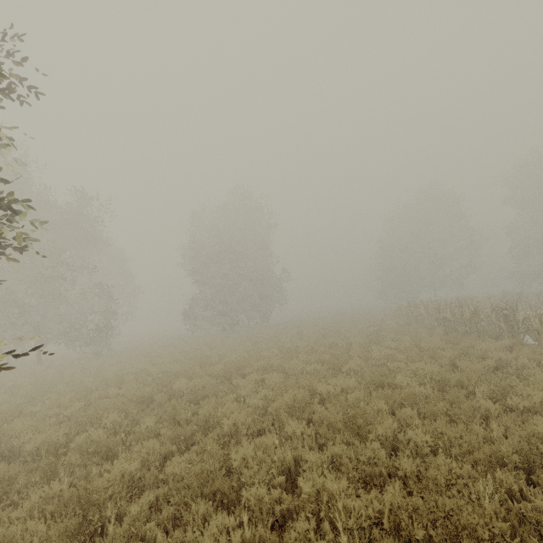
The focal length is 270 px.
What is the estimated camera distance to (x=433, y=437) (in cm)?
475

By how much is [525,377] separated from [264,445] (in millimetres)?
7058

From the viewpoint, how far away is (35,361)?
70.6 ft

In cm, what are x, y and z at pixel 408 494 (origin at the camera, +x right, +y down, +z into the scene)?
(200, 325, 396)

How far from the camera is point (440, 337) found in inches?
501

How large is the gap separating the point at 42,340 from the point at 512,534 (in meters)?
27.4

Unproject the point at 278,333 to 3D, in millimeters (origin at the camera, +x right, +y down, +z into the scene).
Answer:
(588, 5085, 22141)

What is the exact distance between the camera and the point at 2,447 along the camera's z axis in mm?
6152

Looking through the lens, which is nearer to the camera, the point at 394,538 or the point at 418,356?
the point at 394,538

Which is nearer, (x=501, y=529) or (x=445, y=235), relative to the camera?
(x=501, y=529)

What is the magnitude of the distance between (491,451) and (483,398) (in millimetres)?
2862

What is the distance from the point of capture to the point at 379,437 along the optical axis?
464cm

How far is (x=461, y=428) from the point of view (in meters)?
4.93

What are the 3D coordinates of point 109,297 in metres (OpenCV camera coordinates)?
(-14.15, 2.25, 23.64)

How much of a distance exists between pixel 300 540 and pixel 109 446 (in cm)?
425

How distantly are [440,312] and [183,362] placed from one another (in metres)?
15.8

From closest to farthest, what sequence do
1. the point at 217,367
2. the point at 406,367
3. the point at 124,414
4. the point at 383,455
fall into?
the point at 383,455
the point at 124,414
the point at 406,367
the point at 217,367

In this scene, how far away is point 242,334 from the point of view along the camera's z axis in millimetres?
27141

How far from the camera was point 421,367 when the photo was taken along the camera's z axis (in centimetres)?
852

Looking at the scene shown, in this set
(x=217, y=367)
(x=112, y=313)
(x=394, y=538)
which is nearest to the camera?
(x=394, y=538)

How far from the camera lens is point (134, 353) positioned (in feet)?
68.5

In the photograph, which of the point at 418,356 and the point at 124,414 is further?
the point at 418,356
